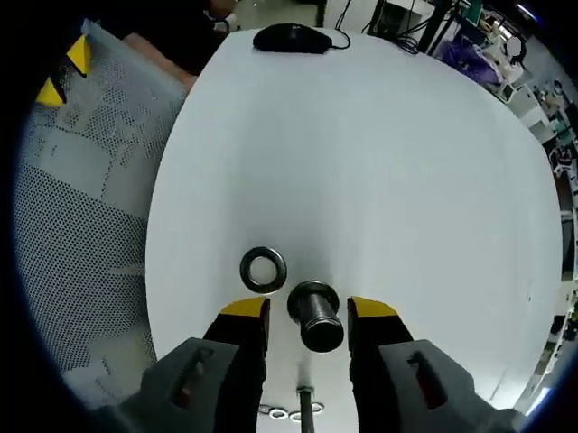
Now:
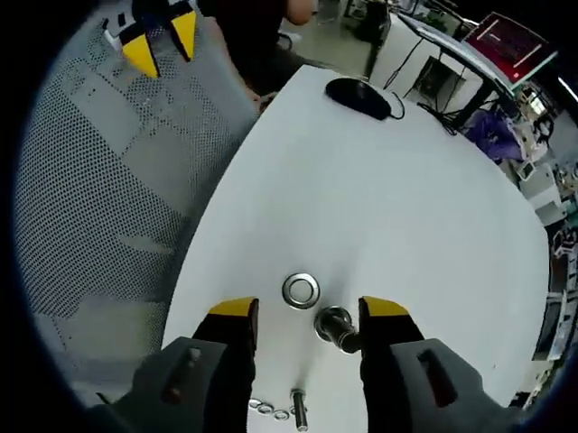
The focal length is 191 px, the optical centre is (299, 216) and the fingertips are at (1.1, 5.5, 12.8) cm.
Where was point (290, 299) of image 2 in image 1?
[251, 282]
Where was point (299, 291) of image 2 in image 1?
[261, 272]
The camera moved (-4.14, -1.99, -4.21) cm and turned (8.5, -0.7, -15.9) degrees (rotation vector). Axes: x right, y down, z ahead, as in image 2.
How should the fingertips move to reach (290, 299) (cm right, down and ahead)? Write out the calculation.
Same point in image 1: (251, 282)
Lens distortion: small
Corrected for the turn = (251, 282) rotated by (-8.5, 0.7, 15.9) degrees = (229, 298)
Shift in x = 229 − 290 = -61 px
Pixels from centre = 229 − 299 = -70 px
Depth = (focal length × move right − pixels from centre × move ahead) ÷ shift = (191 × (-4.14) − (-70) × (-4.21)) ÷ (-61) = (-790.74 − 294.7) ÷ (-61) = -1085.44 ÷ (-61) = 17.8 cm
Right of the camera ≈ -0.9 cm
Down from the camera ≈ 8.4 cm
Offset = (right, down, depth) − fingertips = (-0.9, 8.4, 17.8) − (1.1, 5.5, 12.8) = (-2.0, 2.9, 5.0) cm
Between the fingers? no
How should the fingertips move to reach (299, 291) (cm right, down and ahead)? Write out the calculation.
Same point in image 1: (261, 272)
Lens distortion: small
Corrected for the turn = (261, 272) rotated by (-8.5, 0.7, 15.9) degrees = (243, 291)
Shift in x = 243 − 299 = -56 px
Pixels from centre = 243 − 299 = -56 px
Depth = (focal length × move right − pixels from centre × move ahead) ÷ shift = (191 × (-4.14) − (-56) × (-4.21)) ÷ (-56) = (-790.74 − 235.76) ÷ (-56) = -1026.5 ÷ (-56) = 18.3 cm
Right of the camera ≈ 0.0 cm
Down from the camera ≈ 7.7 cm
Offset = (right, down, depth) − fingertips = (0.0, 7.7, 18.3) − (1.1, 5.5, 12.8) = (-1.1, 2.2, 5.5) cm
Between the fingers? no
